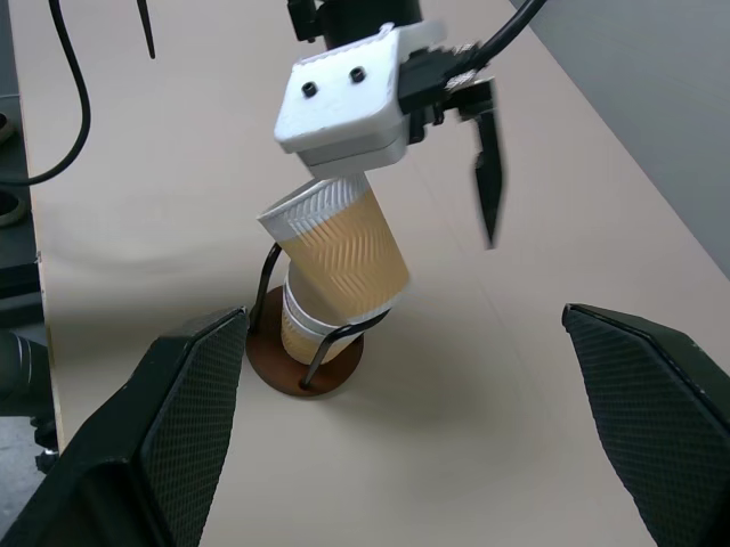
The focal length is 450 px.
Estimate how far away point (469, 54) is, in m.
0.157
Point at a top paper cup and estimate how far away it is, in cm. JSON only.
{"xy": [331, 227], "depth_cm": 23.0}
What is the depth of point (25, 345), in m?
0.476
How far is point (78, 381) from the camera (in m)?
0.344
